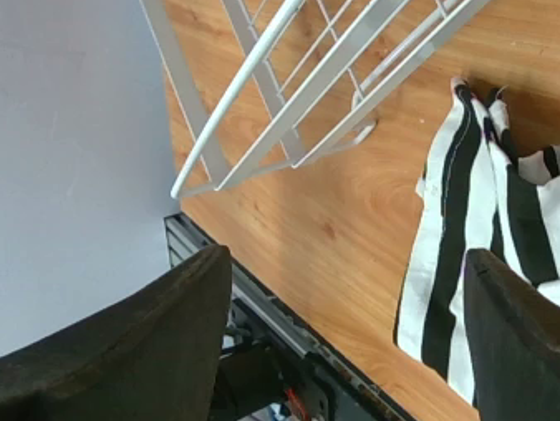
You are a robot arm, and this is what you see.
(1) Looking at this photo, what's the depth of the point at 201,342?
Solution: About 12.8cm.
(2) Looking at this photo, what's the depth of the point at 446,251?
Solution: About 38.4cm.
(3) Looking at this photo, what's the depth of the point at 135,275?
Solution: About 92.9cm.
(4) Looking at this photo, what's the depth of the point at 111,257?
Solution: About 90.0cm.
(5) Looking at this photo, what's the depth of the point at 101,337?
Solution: About 9.7cm.
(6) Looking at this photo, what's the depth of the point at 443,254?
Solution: About 38.7cm.
